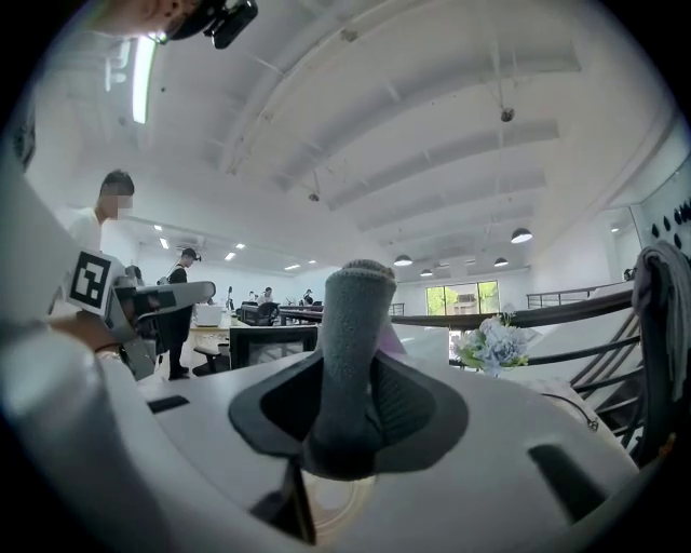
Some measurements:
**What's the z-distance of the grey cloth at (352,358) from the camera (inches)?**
About 3.3 inches from the camera.

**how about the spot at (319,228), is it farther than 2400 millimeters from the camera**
Yes

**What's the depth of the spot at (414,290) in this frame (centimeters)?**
Roughly 698.9 centimeters from the viewpoint.

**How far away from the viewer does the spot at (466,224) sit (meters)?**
Somewhere near 4.241 meters.

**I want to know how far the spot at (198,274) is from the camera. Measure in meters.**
Around 4.681 meters.

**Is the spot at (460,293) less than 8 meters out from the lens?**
Yes

